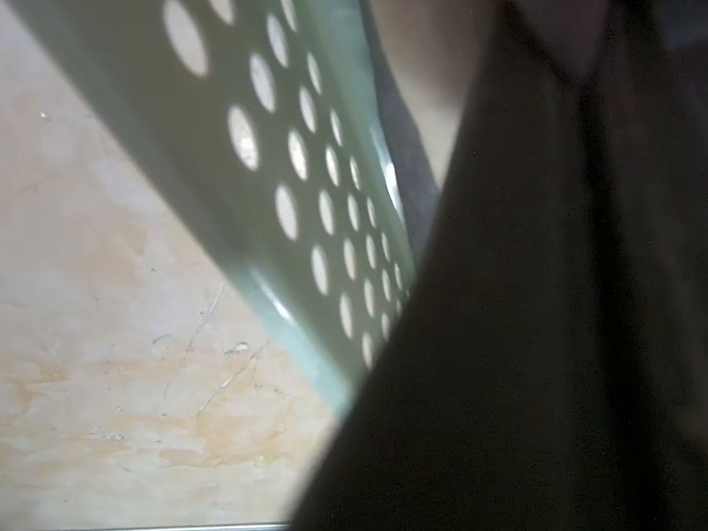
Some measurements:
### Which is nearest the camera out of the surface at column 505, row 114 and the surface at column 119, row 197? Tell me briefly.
Looks like the surface at column 505, row 114.

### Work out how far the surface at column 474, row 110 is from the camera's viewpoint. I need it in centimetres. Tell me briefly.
Somewhere near 6.9 centimeters.

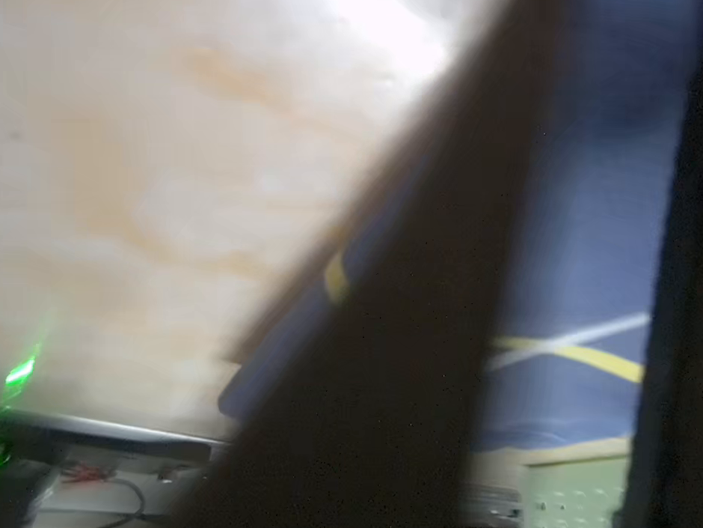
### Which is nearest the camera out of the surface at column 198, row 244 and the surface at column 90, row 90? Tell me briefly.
Looks like the surface at column 90, row 90.

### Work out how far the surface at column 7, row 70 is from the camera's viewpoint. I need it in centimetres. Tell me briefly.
Somewhere near 10.0 centimeters.

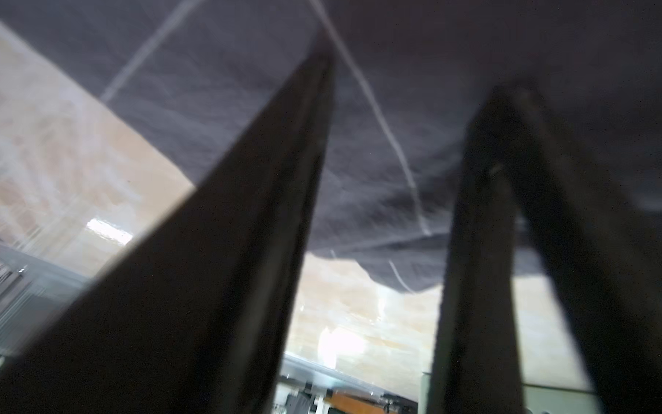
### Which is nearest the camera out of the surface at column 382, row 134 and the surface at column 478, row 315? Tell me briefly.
Looks like the surface at column 478, row 315.

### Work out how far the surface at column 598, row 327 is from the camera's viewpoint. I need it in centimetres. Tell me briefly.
Somewhere near 4.8 centimeters.

